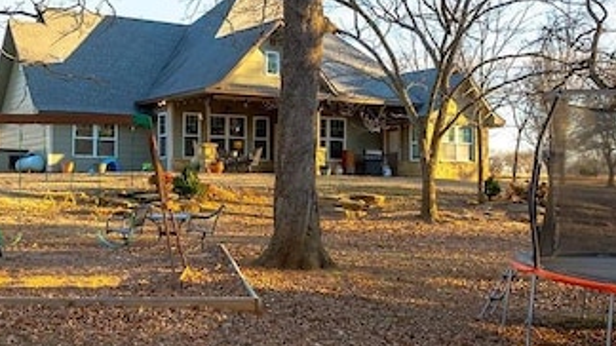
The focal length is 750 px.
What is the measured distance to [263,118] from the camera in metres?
27.5

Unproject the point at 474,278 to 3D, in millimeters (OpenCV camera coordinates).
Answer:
(2154, 1380, 10129)

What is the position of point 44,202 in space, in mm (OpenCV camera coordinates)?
(-5997, 672, 16622)

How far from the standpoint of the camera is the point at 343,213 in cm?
1819

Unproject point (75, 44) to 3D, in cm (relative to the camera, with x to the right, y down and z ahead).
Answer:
(-877, -484, 2754)

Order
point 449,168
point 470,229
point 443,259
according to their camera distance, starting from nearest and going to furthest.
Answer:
point 443,259 → point 470,229 → point 449,168

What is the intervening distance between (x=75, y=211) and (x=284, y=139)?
811cm

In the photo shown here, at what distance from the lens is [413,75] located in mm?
31997

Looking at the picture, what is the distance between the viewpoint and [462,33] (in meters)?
17.3

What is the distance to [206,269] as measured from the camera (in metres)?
9.96

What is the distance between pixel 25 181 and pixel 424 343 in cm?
1608

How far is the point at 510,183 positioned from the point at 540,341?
61.4ft

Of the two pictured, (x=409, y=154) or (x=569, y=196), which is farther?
(x=409, y=154)

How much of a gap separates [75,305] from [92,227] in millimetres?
7959

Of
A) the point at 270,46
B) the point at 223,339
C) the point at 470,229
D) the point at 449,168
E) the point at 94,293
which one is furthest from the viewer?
the point at 449,168

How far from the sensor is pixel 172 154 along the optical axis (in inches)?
992

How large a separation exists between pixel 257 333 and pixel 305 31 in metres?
4.82

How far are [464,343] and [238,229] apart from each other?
9106 millimetres

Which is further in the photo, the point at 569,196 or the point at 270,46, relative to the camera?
the point at 270,46

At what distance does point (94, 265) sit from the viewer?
10093 millimetres

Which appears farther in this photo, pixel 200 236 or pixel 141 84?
pixel 141 84

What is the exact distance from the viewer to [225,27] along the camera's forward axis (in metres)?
28.0

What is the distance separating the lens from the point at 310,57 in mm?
9940
